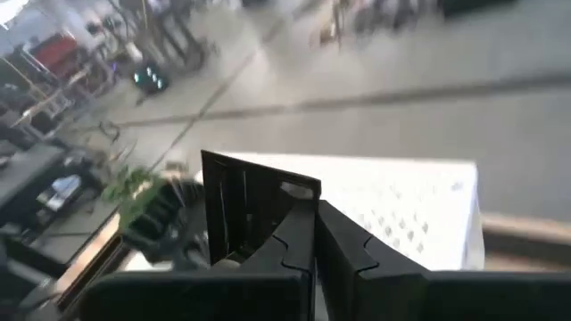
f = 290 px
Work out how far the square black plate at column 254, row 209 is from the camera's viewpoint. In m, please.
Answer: Estimated at 0.13 meters.
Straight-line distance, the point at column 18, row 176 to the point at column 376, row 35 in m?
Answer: It's about 3.43 meters.
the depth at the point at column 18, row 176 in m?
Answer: Its depth is about 2.51 meters.
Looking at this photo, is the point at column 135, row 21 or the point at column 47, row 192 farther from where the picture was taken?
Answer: I think the point at column 135, row 21.
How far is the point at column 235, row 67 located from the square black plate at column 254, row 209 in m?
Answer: It comes to 4.00 meters.
